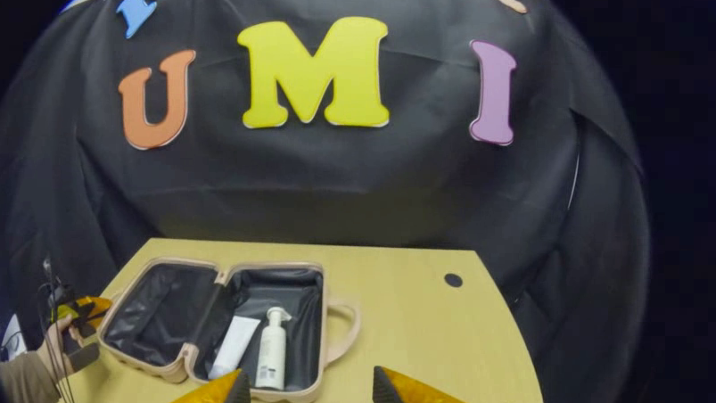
**Question:** what is distance of the pump bottle to the camera
[cm] No need to be exact.
**Answer:** 41 centimeters

**Question:** In this picture, how far from the camera is point x=245, y=61 (cm)? No need to be exact.
**Answer:** 63 centimeters

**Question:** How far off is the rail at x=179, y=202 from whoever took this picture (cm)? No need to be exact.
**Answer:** Rail not visible

**Question:** Give a pixel on a suitcase, and its distance along the optical axis in cm.
**Answer:** x=224, y=328, 46 centimeters

